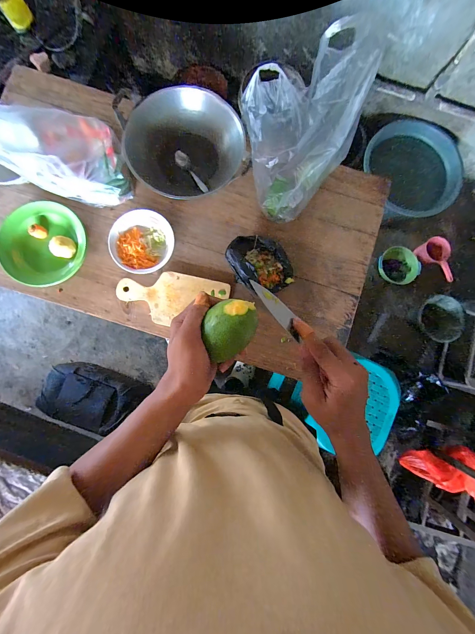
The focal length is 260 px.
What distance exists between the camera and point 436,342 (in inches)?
52.63

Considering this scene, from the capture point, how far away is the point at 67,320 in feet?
4.635

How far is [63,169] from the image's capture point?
0.552 metres

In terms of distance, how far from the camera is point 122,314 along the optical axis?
0.677m

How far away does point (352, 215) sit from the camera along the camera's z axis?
714mm

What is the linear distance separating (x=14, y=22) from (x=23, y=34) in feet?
0.121

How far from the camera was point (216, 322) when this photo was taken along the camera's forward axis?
0.926 feet

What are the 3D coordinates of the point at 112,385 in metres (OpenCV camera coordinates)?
(-0.576, 0.315, 1.203)

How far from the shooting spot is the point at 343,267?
2.306 feet

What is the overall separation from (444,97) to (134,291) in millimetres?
1624

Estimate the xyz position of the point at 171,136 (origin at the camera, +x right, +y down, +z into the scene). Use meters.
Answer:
(-0.172, -0.464, 0.669)

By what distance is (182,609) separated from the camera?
0.139 metres

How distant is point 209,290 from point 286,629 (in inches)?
23.38

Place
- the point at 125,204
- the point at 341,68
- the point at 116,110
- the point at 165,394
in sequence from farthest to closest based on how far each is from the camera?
the point at 125,204 > the point at 116,110 > the point at 341,68 > the point at 165,394

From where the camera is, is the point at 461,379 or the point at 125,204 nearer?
the point at 125,204

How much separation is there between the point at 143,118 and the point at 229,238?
13.69 inches

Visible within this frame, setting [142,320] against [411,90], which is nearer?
[142,320]

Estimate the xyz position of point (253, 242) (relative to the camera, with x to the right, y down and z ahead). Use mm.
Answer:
(38, -185, 646)

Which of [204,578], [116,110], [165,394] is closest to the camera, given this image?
[204,578]

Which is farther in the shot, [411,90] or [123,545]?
[411,90]

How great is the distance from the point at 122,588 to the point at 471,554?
185.8cm

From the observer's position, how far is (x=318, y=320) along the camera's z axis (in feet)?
2.269

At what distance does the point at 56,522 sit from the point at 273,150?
67.7 cm
